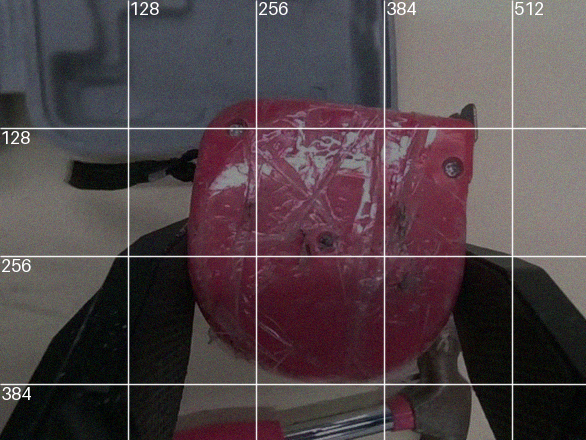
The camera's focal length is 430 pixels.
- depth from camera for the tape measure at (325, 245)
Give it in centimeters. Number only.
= 8.3
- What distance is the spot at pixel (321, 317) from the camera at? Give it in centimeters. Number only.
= 8.3
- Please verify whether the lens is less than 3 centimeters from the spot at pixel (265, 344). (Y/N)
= N
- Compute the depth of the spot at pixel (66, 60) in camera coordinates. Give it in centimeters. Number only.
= 12.8
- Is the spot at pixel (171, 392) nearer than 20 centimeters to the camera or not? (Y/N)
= Y
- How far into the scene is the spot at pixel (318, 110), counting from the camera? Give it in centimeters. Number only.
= 8.9
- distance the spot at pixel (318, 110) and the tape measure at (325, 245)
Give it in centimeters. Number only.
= 2.8
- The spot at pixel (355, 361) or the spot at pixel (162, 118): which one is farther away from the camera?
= spot at pixel (162, 118)
